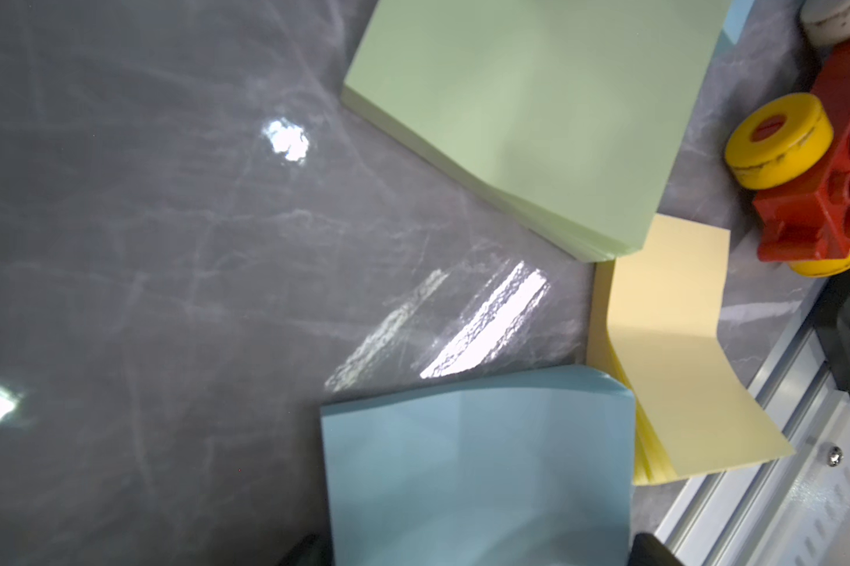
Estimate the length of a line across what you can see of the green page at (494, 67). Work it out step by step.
Actual span: about 7.5 cm
Endpoints: (369, 23), (682, 134)
Span in the image = sqrt((682 - 369)^2 + (134 - 23)^2) = 332 px
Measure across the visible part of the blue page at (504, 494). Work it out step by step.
Actual span: about 7.3 cm
Endpoints: (331, 516), (632, 478)
Span in the image = sqrt((632 - 331)^2 + (516 - 478)^2) = 303 px
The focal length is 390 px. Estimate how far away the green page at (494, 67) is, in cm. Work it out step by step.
Distance from the camera = focal length * actual span / span in the image = 390 * 7.5 / 332 = 8.8 cm
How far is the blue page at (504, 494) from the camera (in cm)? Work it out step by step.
Distance from the camera = focal length * actual span / span in the image = 390 * 7.3 / 303 = 9.4 cm
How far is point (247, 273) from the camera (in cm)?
8.3
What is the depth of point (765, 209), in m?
0.14
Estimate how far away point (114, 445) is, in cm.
7.8
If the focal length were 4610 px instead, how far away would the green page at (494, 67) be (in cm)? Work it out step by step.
Distance from the camera = focal length * actual span / span in the image = 4610 * 7.5 / 332 = 104.1 cm
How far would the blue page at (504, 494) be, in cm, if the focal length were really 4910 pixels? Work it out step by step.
Distance from the camera = focal length * actual span / span in the image = 4910 * 7.3 / 303 = 118.3 cm
